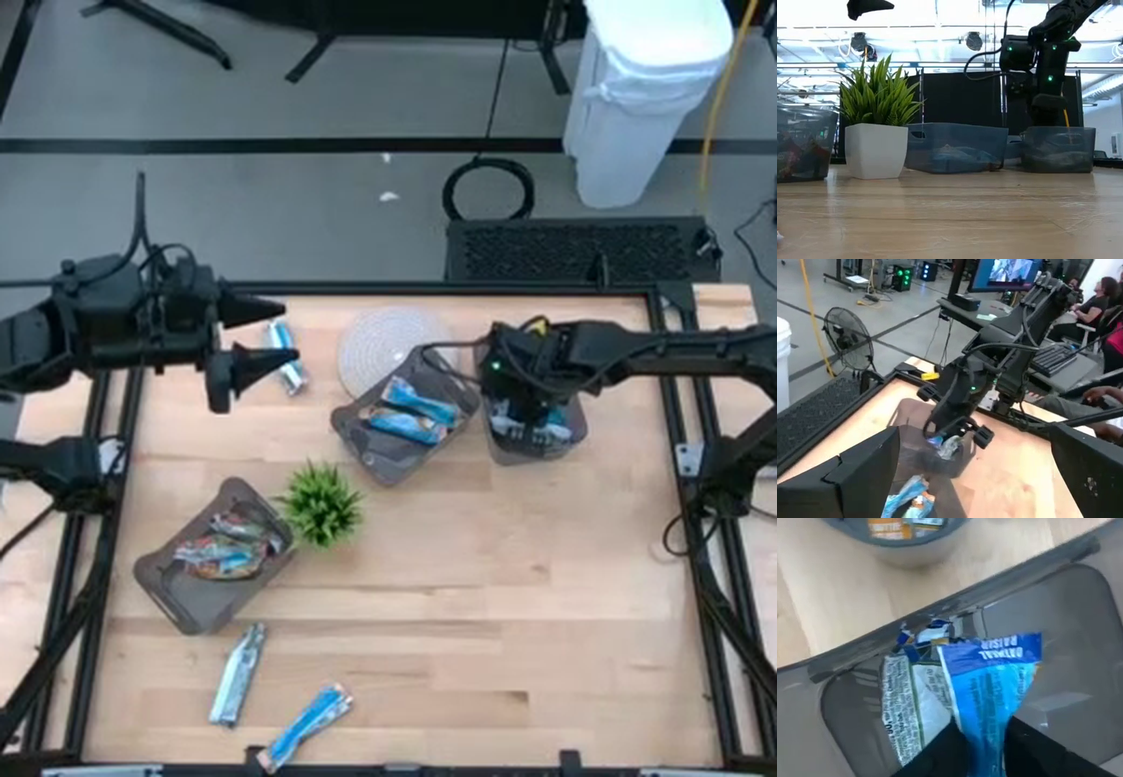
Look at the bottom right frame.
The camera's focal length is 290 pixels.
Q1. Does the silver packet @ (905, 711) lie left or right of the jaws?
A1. left

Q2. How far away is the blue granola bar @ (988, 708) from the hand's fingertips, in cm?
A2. approximately 2.9 cm

